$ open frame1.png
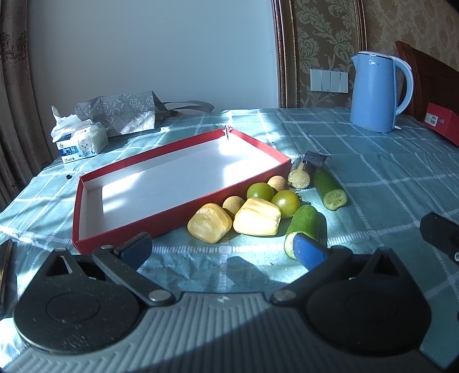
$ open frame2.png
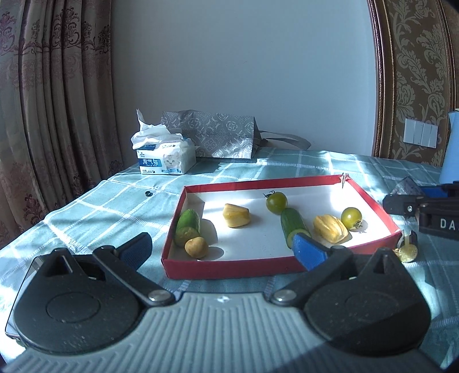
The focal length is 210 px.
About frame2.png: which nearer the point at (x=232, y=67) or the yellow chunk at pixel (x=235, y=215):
the yellow chunk at pixel (x=235, y=215)
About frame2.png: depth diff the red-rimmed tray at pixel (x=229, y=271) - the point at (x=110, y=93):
-30.4 inches
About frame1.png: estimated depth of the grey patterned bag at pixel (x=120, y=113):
22.5 inches
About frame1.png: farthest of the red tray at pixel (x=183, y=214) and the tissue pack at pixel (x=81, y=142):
the tissue pack
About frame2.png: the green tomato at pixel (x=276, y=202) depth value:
13.0 inches
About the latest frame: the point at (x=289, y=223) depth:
10.7 inches
